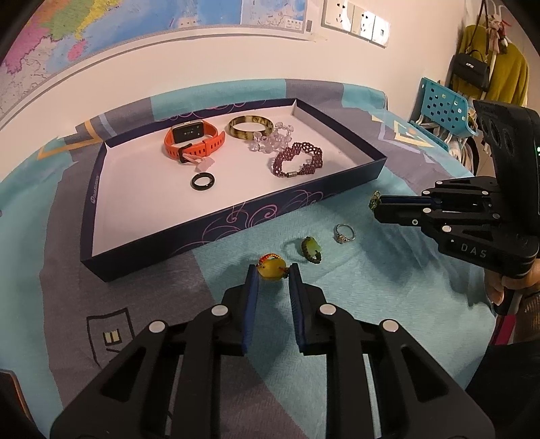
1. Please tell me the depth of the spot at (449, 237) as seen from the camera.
98 mm
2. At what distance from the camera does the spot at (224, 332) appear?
69 mm
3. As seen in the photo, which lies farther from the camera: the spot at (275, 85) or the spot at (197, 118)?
the spot at (275, 85)
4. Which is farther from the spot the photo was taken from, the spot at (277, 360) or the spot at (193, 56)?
the spot at (193, 56)
